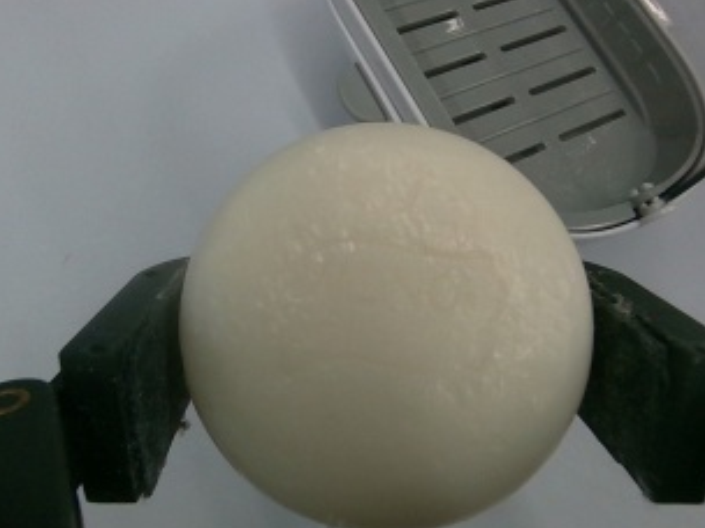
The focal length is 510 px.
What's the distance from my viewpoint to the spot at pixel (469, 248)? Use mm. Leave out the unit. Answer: 71
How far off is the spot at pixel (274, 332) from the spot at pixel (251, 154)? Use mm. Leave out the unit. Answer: 128
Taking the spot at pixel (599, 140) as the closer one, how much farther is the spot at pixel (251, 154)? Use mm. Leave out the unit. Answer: 35
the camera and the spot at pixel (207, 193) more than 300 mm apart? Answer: No
